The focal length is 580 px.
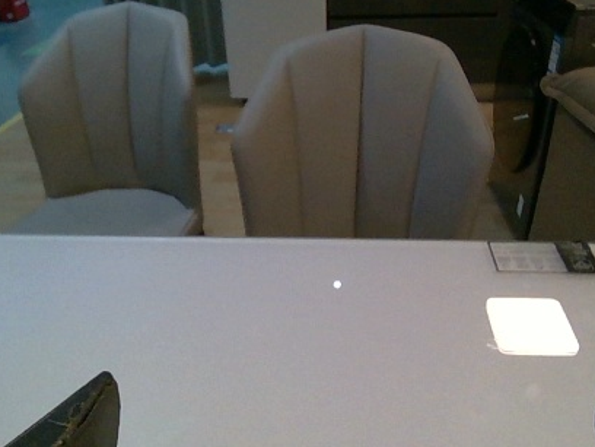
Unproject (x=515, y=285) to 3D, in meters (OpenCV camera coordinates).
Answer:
(0.271, 0.077, 0.711)

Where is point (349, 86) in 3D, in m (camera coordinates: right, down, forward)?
(0.091, -0.238, 1.038)

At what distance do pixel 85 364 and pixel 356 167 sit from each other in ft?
2.017

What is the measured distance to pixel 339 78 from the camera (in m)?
1.034

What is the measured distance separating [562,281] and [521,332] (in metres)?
0.127

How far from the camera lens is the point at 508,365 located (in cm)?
58.9

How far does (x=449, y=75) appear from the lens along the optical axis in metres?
1.008

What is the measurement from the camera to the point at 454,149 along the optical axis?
0.989 meters

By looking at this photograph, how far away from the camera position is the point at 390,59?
1.029 m

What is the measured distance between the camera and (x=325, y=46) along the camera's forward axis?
3.376 ft

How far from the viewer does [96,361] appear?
607 mm

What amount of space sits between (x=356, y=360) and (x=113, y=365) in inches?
10.04

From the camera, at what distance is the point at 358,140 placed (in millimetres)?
1052

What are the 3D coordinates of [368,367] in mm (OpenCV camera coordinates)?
(73, 149, 590)

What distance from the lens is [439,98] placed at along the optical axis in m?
1.008

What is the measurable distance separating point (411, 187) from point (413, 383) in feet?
1.753

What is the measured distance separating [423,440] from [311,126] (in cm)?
65.1
